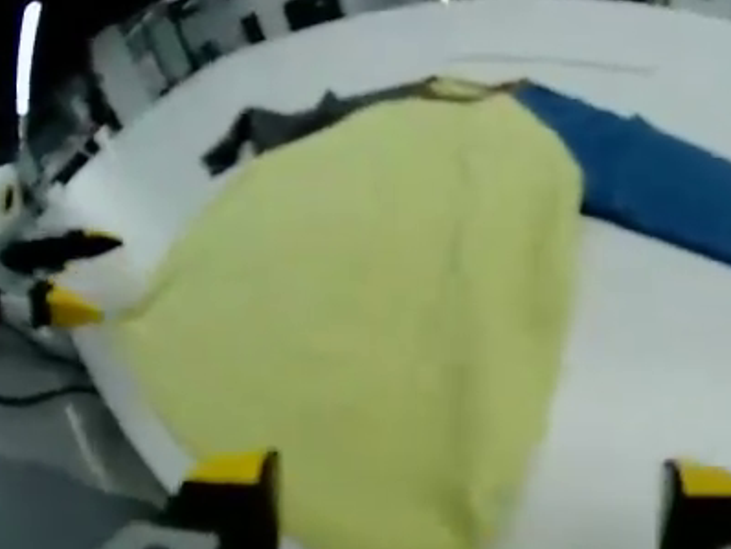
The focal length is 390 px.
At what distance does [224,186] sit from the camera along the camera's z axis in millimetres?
416

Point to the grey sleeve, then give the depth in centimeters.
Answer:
(272, 127), 45.4 centimeters

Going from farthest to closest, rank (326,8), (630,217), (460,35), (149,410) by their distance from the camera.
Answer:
(326,8) → (460,35) → (149,410) → (630,217)

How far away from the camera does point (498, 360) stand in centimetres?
16.8

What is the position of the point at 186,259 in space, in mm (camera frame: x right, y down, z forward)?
(-172, -14, 340)

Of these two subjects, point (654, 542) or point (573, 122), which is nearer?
point (654, 542)

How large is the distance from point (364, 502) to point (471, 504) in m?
0.046

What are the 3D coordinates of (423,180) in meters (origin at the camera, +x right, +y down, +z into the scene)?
(0.042, -0.071, 0.284)

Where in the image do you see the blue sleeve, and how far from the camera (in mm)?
(722,201), 174 mm

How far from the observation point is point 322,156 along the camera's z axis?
37.2 cm

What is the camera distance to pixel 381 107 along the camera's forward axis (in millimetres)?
406

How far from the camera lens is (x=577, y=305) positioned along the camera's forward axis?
173 millimetres

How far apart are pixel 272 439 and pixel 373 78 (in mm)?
511

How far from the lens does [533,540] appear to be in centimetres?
11.1

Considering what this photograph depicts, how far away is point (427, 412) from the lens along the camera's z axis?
0.165 meters

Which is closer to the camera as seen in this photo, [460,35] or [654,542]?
[654,542]

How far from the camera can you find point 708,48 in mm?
357

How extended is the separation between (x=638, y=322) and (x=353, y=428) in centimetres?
14.9

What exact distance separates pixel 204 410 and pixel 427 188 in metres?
0.215
